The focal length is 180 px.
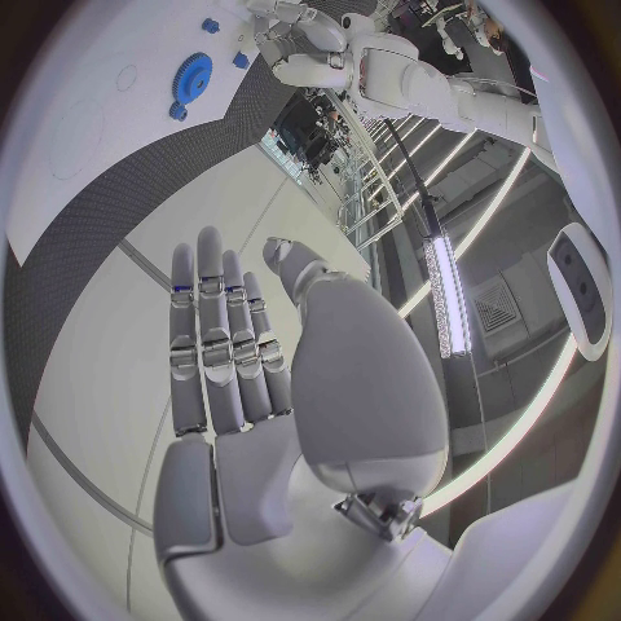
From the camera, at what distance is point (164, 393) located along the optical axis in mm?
806

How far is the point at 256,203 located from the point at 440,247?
44.39 inches

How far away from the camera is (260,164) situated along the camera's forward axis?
1104 millimetres

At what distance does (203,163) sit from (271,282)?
3.086ft

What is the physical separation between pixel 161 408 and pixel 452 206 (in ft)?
14.507

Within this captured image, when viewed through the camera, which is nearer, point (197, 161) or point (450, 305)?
point (197, 161)

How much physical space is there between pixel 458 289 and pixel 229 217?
4.174 ft

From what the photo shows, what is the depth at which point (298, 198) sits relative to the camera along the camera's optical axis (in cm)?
126.1

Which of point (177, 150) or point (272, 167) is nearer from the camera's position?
point (177, 150)

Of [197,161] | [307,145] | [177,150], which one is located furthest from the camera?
[307,145]

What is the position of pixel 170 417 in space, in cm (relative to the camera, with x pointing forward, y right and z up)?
(77.3, -78.7, -50.1)

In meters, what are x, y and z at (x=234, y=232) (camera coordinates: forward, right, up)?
(1.088, -0.473, 0.422)

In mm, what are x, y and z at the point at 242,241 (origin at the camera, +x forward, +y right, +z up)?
(1123, -426, 378)

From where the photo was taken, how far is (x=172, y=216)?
0.850 metres

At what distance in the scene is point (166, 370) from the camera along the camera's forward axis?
825 millimetres

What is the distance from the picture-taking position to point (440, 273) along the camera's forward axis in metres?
0.530

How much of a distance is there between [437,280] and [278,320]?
105.1cm

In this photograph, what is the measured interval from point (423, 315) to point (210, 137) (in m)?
2.717

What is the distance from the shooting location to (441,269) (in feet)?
1.734

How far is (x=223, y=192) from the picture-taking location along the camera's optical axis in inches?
39.65

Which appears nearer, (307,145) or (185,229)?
(185,229)

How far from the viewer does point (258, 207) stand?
114.4 cm

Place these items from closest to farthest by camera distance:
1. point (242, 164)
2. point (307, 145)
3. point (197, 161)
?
point (197, 161), point (242, 164), point (307, 145)
